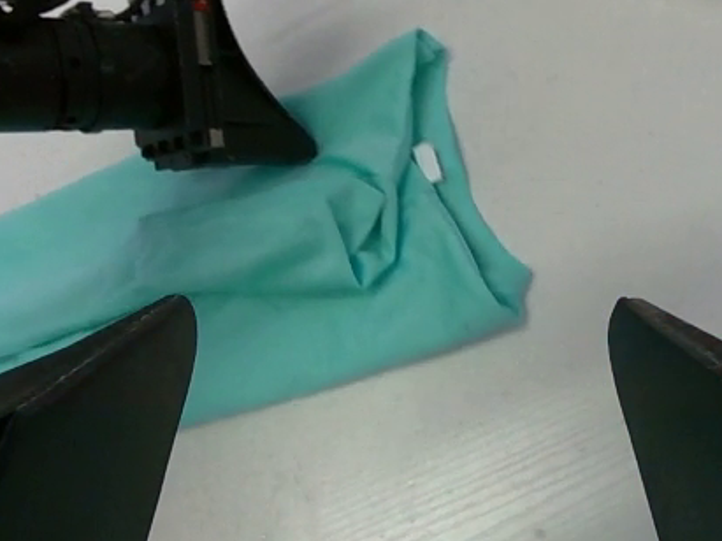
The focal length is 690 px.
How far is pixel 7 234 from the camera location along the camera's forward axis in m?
0.519

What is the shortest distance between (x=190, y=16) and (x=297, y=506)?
260 millimetres

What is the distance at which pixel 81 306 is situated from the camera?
45.9 centimetres

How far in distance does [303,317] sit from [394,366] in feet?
0.207

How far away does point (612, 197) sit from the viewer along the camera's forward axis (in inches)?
14.04

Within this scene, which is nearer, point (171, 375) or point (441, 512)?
point (171, 375)

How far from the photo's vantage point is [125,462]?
0.120 metres

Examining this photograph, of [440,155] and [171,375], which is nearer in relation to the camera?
[171,375]

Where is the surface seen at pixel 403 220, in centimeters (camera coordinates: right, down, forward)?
(2.5, -2.9, 39.7)

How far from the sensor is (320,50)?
0.478m

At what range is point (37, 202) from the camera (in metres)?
0.519

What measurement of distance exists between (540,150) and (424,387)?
5.80 inches

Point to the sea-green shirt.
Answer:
(283, 283)

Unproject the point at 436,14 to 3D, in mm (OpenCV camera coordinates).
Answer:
(51, -172, 451)

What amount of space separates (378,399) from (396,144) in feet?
0.503

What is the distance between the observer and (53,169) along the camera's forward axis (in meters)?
0.531

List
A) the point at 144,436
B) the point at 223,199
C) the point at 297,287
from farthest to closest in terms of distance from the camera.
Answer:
the point at 223,199 → the point at 297,287 → the point at 144,436

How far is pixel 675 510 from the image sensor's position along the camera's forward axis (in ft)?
0.372
